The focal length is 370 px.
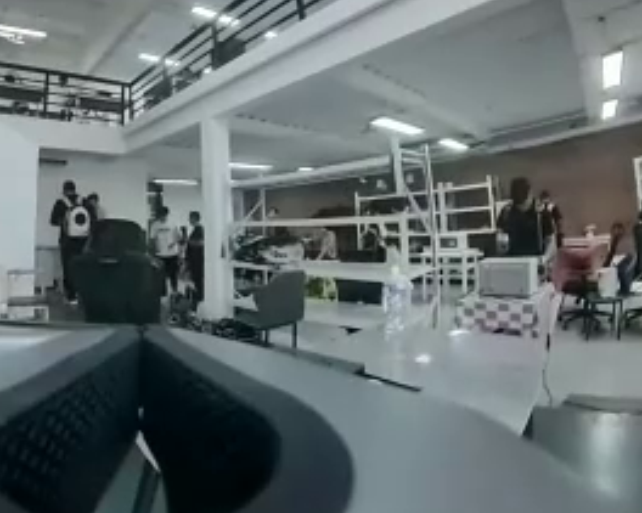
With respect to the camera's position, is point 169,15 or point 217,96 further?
point 169,15

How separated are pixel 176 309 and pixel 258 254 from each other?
4.363 feet

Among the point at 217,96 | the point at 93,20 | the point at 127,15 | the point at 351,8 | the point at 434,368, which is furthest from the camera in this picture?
the point at 93,20

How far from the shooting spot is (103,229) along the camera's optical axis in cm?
155.8

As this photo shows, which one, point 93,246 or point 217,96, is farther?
point 217,96

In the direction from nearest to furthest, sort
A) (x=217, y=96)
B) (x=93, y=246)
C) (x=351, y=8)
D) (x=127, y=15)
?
(x=93, y=246)
(x=351, y=8)
(x=217, y=96)
(x=127, y=15)

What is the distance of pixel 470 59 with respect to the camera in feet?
11.608

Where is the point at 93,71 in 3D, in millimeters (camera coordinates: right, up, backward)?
(-4819, 4045, -6302)

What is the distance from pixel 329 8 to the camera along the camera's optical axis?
2.529m

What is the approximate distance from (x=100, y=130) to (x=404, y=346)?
17.582ft

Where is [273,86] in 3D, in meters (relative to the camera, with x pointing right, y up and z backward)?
(-0.345, 1.511, -3.122)

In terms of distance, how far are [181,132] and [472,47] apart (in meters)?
3.409

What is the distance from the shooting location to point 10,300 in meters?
2.571

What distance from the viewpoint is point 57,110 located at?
14.575 feet

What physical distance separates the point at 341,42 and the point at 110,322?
2538 mm

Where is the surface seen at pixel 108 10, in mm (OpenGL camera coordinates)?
(-3851, 4817, -5249)

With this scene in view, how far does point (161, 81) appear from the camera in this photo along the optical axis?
4756mm

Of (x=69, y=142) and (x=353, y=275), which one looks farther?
(x=69, y=142)

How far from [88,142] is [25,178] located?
1922 millimetres

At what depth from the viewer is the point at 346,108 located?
4.795 metres

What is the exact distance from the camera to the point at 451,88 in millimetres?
4319

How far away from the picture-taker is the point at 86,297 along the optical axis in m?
1.609

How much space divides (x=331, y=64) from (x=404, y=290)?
6.676 ft
